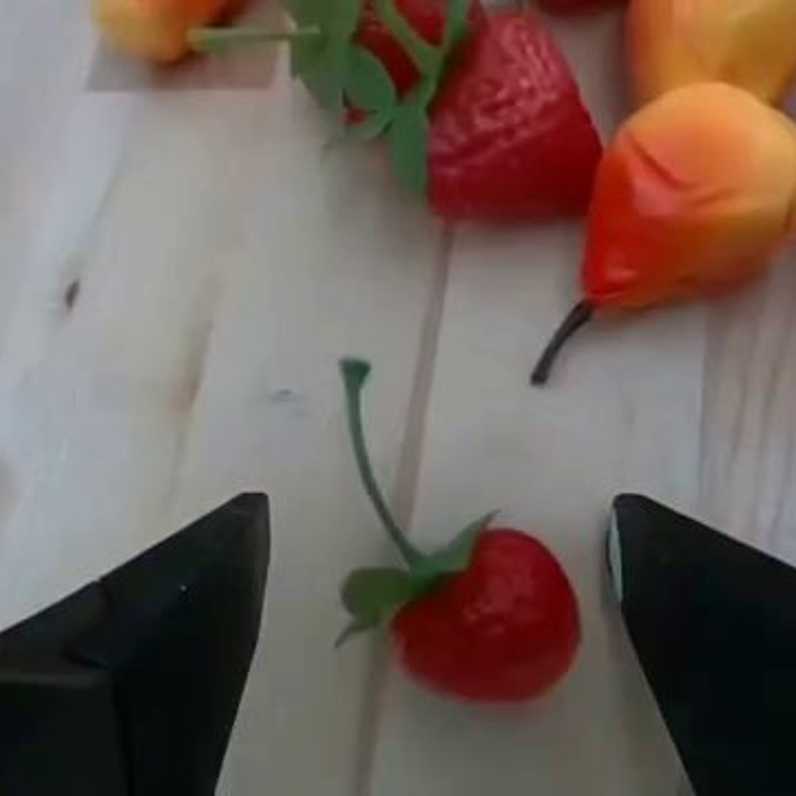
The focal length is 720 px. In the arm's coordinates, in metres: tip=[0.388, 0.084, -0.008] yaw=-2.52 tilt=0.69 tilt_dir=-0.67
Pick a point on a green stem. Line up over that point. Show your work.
Green stem: pixel (372, 463)
Going straight down, the gripper lands at: (451, 529)
Gap right in the picture ≈ -0.013 m
Gap up in the picture ≈ 0.012 m
Picture right, in the arm's axes = (cos(yaw), sin(yaw)) = (cos(-2.52), sin(-2.52)) = (-0.813, -0.582)
Picture up, in the arm's axes = (-sin(yaw), cos(yaw)) = (0.582, -0.813)
Move = gap right * picture right + gap up * picture up = -0.013 * (-0.813, -0.582) + 0.012 * (0.582, -0.813) = (0.018, -0.002) m
New position = tip + move = (0.388, 0.084) + (0.018, -0.002) = (0.406, 0.082) m
Length of the move = sqrt(0.018^2 + (-0.002)^2) = 0.018 m
Lined up before moving (within 0.02 m)? 0.018 < 0.02, so yes
